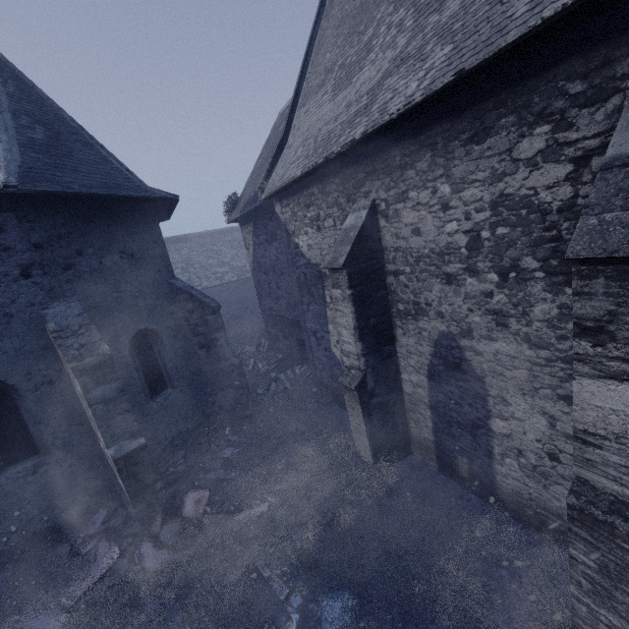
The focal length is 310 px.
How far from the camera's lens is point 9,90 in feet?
24.1

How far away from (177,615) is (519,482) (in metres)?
5.83

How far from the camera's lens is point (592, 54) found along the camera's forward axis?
3057 millimetres

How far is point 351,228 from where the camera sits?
20.7 ft

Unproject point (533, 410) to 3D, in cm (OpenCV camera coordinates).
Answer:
(320, 140, 461)

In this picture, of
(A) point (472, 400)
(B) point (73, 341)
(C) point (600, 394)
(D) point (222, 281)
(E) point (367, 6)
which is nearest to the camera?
(C) point (600, 394)

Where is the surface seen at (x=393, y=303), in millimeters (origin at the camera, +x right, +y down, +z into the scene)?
(1648, -235, 6551)

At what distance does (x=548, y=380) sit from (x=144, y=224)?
9.40 meters

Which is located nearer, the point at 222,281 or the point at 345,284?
the point at 345,284

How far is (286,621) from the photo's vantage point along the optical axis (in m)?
4.52

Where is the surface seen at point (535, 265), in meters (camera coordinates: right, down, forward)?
(2.83, -0.62, 4.03)

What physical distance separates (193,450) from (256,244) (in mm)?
8897

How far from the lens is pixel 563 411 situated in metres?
4.25

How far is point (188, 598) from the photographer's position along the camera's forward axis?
5137 mm

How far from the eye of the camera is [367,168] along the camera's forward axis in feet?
20.0

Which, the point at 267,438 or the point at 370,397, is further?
the point at 267,438

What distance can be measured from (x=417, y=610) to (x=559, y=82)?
663 cm

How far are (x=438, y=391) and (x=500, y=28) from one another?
538 centimetres

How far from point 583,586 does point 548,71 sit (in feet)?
18.3

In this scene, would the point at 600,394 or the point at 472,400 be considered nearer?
the point at 600,394

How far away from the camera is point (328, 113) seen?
294 inches

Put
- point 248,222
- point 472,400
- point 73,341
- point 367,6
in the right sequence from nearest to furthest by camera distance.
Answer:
1. point 472,400
2. point 73,341
3. point 367,6
4. point 248,222

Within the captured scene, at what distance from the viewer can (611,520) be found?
2.95m
